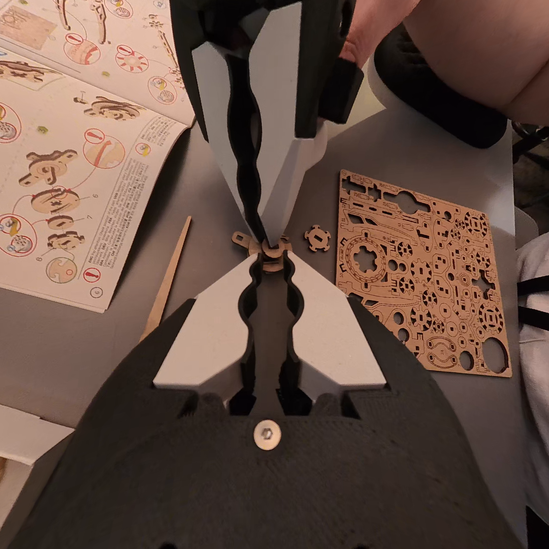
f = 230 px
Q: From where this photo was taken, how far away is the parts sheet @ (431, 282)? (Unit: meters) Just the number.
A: 0.206
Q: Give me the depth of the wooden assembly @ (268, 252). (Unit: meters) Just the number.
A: 0.152
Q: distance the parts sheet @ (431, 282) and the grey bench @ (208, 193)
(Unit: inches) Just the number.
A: 8.0
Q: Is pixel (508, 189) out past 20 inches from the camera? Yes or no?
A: no
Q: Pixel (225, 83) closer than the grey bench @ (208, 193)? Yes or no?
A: yes
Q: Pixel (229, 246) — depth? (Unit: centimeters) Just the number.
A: 16.7
